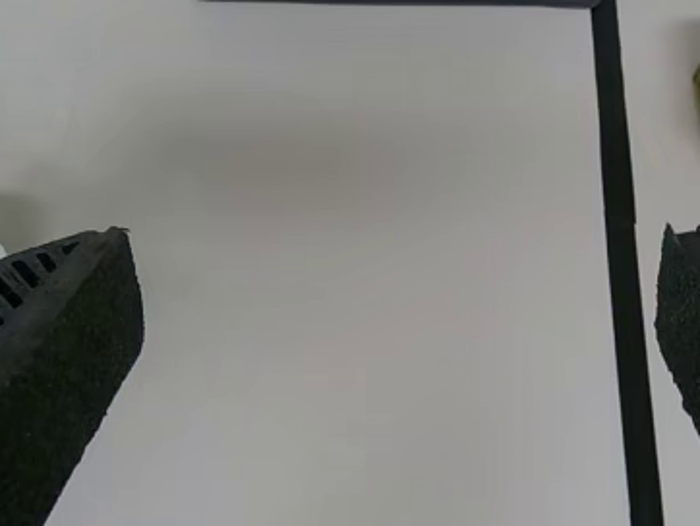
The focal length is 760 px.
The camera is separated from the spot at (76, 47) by 0.54 m.
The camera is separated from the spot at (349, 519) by 0.41 m.
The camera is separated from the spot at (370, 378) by 0.44 m.
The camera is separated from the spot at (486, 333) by 0.44 m.
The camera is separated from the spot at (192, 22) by 0.54 m.
